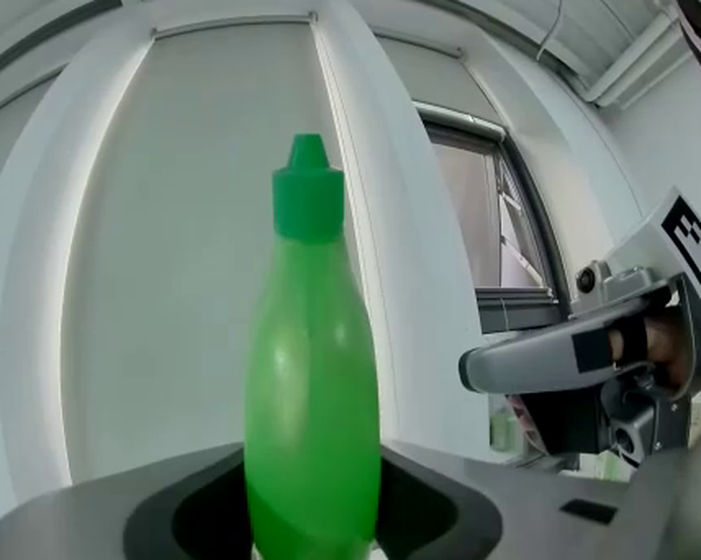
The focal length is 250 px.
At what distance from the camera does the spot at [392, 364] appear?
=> 45.8 cm
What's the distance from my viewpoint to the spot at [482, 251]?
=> 105.2 cm
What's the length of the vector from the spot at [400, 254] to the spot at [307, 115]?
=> 56.4 cm
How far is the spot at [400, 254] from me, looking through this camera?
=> 44.9 cm
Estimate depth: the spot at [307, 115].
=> 69.8 cm
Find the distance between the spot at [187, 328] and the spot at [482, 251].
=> 112.1 cm
